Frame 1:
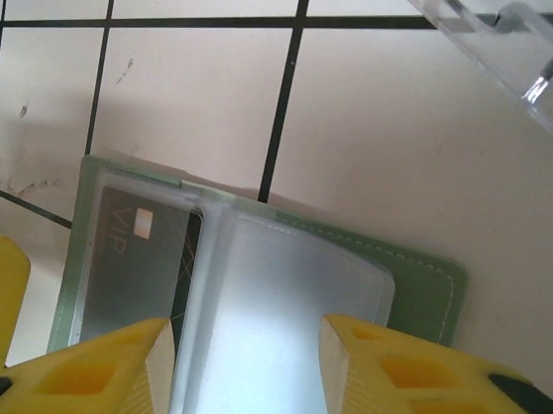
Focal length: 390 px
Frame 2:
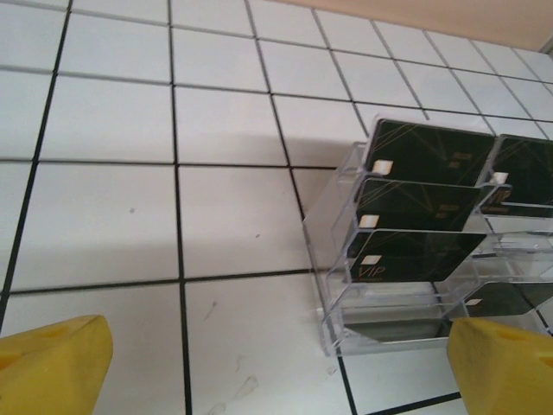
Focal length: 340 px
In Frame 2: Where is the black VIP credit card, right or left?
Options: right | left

right

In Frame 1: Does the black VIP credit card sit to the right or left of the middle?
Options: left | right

left

